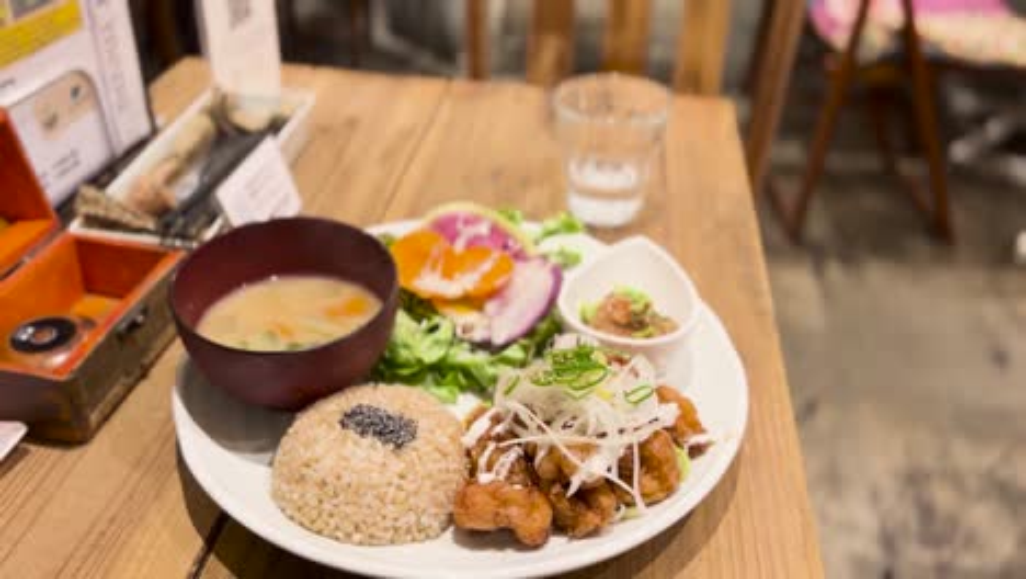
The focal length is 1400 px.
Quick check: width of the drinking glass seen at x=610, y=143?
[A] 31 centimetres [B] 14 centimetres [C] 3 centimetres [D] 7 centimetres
[D]
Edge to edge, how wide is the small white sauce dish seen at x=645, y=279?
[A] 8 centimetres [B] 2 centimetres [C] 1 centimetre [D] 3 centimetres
[A]
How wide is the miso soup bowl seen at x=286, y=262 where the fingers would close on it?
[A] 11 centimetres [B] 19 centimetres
[A]
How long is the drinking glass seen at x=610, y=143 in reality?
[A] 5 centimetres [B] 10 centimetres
[B]
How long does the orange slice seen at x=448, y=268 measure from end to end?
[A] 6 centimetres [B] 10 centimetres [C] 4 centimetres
[A]
